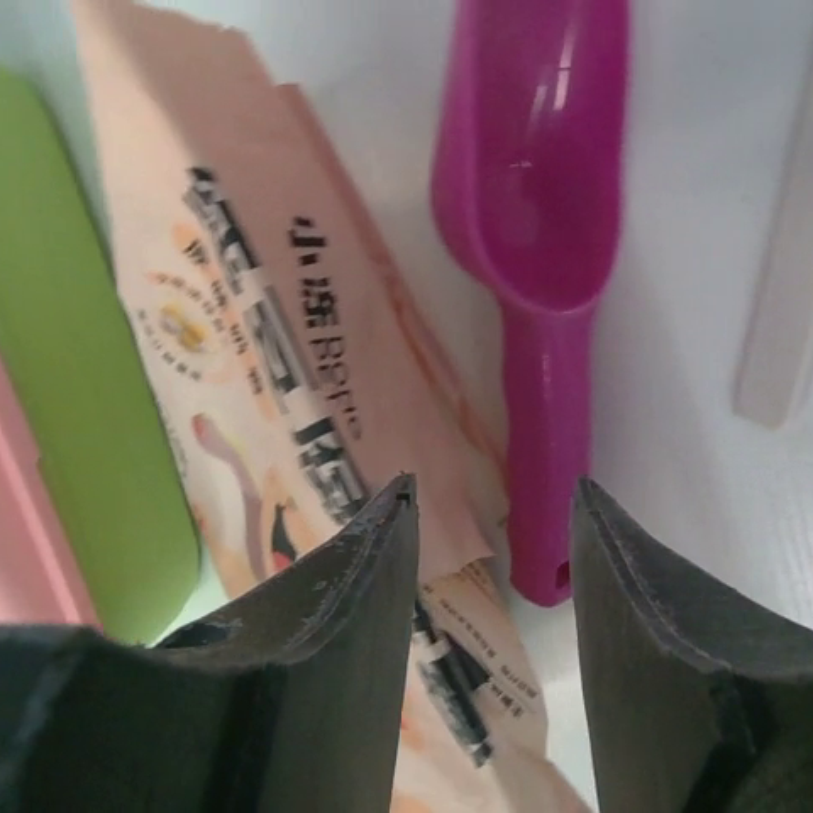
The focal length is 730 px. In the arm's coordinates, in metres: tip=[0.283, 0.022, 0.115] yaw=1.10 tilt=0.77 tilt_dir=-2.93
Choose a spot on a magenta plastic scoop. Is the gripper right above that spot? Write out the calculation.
Magenta plastic scoop: pixel (534, 119)
Going straight down, the gripper lands at: (666, 370)
Offset right in the image ≈ -0.033 m
Offset up in the image ≈ 0.075 m
Image right, in the arm's axes = (cos(yaw), sin(yaw)) = (cos(1.10), sin(1.10)) = (0.454, 0.891)
Image up, in the arm's axes = (-sin(yaw), cos(yaw)) = (-0.891, 0.454)
Move = offset right * image right + offset up * image up = -0.033 * (0.454, 0.891) + 0.075 * (-0.891, 0.454) = (-0.082, 0.005) m
New position = tip + move = (0.283, 0.022) + (-0.082, 0.005) = (0.201, 0.027) m
Distance to move = sqrt((-0.082)^2 + 0.005^2) = 0.082 m
Lined up (within 0.02 m)? 0.082 >= 0.02, so no
